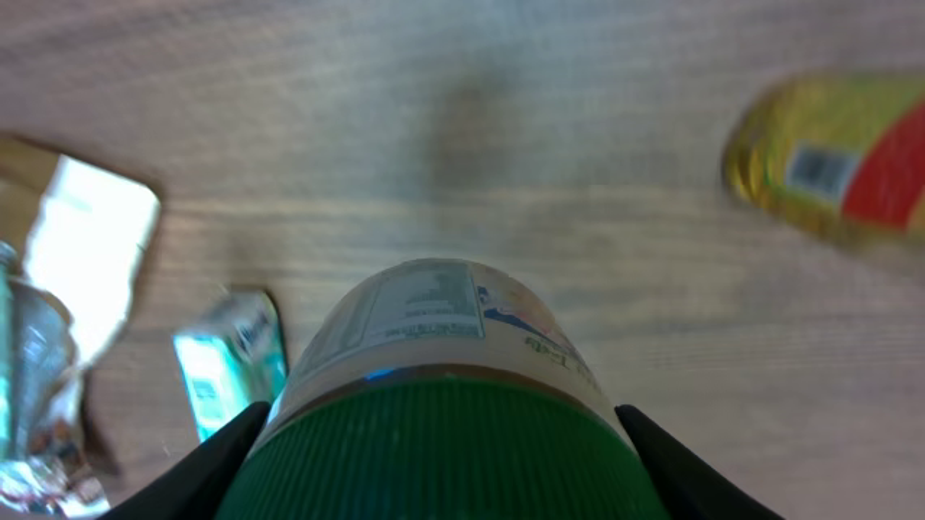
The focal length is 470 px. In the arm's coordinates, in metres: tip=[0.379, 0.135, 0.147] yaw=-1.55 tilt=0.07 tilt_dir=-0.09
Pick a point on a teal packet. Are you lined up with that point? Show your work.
Teal packet: at (229, 345)
Where the gripper would land: (458, 220)
Error right in the image ≈ -0.104 m
Error up in the image ≈ -0.046 m
Image right, in the arm's axes = (cos(yaw), sin(yaw)) = (cos(-1.55), sin(-1.55)) = (0.021, -1.000)
Image up, in the arm's axes = (-sin(yaw), cos(yaw)) = (1.000, 0.021)
Move = error right × image right + error up × image up = -0.104 × (0.021, -1.000) + (-0.046) × (1.000, 0.021) = (-0.048, 0.103) m
Target = tip + move = (0.379, 0.135) + (-0.048, 0.103) = (0.331, 0.238) m
Length of the move = √((-0.048)² + 0.103²) = 0.114 m
Lined up (within 0.02 m)? 0.114 ≥ 0.02, so no
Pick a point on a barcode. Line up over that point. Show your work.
Barcode: at (820, 174)
Where the gripper would land: (458, 220)
Error right in the image ≈ 0.131 m
Error up in the image ≈ 0.036 m
Image right, in the arm's axes = (cos(yaw), sin(yaw)) = (cos(-1.55), sin(-1.55)) = (0.021, -1.000)
Image up, in the arm's axes = (-sin(yaw), cos(yaw)) = (1.000, 0.021)
Move = error right × image right + error up × image up = 0.131 × (0.021, -1.000) + 0.036 × (1.000, 0.021) = (0.039, -0.130) m
Target = tip + move = (0.379, 0.135) + (0.039, -0.130) = (0.418, 0.005) m
Length of the move = √(0.039² + (-0.130)²) = 0.136 m
Lined up before the move (within 0.02 m)? 0.136 ≥ 0.02, so no
